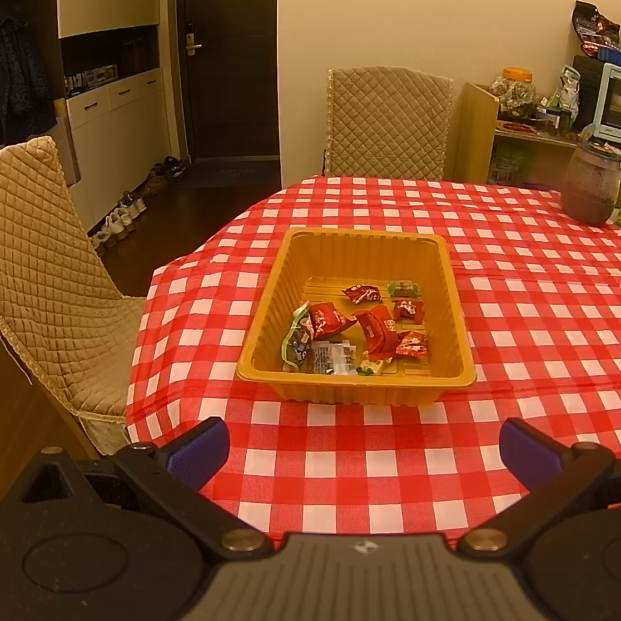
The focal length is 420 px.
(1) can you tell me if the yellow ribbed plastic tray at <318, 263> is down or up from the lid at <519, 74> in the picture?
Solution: down
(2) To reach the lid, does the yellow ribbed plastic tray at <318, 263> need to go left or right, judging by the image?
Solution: right
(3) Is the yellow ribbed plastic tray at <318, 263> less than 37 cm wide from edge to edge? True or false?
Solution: True.
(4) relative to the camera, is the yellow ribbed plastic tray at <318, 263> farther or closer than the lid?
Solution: closer
